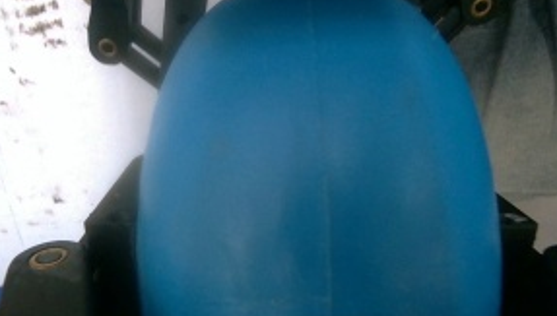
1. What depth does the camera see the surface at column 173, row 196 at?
68 millimetres
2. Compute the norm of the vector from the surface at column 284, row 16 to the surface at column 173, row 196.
36 millimetres
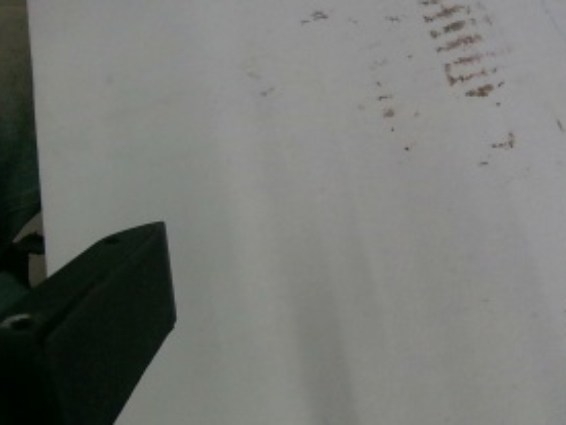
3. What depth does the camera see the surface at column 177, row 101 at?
252 millimetres
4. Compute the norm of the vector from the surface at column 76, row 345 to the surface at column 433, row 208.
188 millimetres
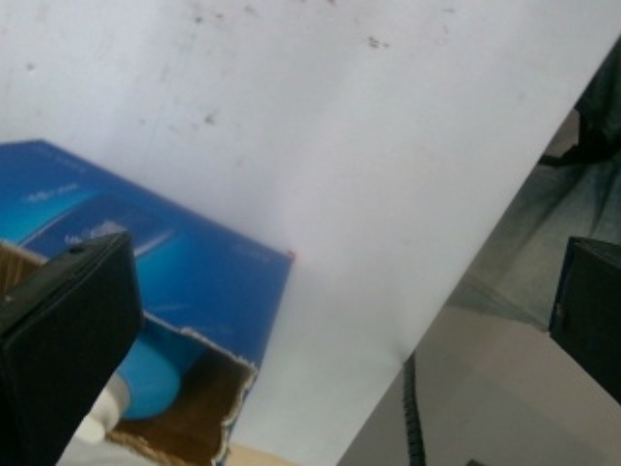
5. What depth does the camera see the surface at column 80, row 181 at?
321 millimetres
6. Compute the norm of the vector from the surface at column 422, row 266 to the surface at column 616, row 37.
226 millimetres
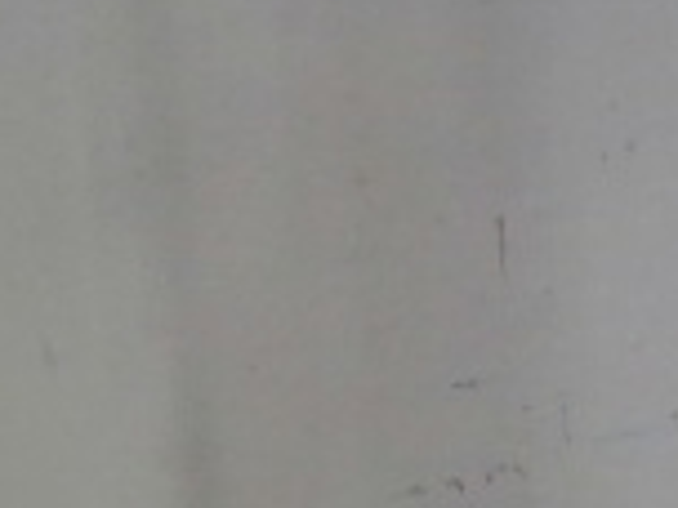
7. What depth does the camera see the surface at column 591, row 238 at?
277 millimetres
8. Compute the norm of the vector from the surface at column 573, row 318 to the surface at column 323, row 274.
71 millimetres
